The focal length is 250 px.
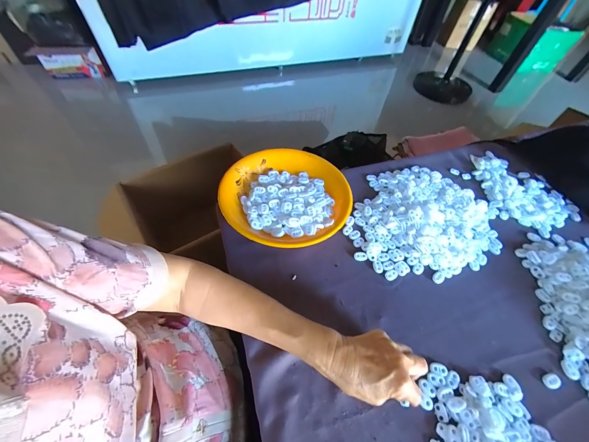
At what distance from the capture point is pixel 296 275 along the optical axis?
412 millimetres

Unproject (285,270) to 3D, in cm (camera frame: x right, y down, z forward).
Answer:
(-1.5, 8.2, 41.6)

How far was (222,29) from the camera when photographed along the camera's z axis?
2.108 m

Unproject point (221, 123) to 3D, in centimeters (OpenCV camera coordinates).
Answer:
(-75.8, -101.7, 259.7)

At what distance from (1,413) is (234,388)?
10.78 inches

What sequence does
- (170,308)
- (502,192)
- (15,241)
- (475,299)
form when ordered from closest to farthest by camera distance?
(15,241) < (170,308) < (475,299) < (502,192)

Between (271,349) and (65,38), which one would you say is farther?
(65,38)

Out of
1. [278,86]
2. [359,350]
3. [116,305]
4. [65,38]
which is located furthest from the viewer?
[278,86]

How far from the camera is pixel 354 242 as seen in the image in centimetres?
45.5

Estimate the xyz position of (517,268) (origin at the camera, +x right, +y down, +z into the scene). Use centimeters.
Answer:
(40.5, 8.6, 45.4)

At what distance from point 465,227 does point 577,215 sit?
0.937 ft

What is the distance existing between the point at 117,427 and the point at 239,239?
0.937ft

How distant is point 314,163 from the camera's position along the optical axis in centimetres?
53.9

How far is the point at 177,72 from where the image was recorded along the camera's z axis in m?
2.207

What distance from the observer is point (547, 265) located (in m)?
0.440

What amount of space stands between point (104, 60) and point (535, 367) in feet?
9.527

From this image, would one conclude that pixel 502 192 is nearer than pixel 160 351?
No

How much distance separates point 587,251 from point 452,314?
0.316m

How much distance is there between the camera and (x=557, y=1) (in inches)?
66.09

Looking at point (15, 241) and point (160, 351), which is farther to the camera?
point (160, 351)

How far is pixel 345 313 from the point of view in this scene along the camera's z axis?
0.374 meters

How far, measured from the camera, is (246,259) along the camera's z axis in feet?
1.411

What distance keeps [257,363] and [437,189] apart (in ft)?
1.620
